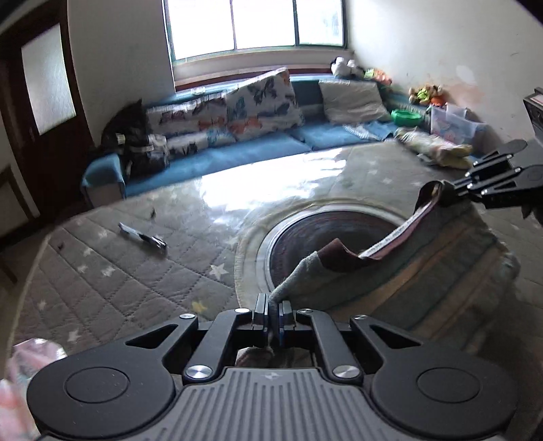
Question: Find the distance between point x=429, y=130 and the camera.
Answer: Depth: 161.2 centimetres.

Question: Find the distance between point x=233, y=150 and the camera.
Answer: Depth: 149.1 centimetres.

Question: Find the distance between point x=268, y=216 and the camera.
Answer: Depth: 40.9 centimetres.

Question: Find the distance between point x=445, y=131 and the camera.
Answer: Depth: 144.7 centimetres.

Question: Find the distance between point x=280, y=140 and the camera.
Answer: Depth: 157.9 centimetres.

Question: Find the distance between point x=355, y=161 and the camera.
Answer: Depth: 54.7 centimetres.

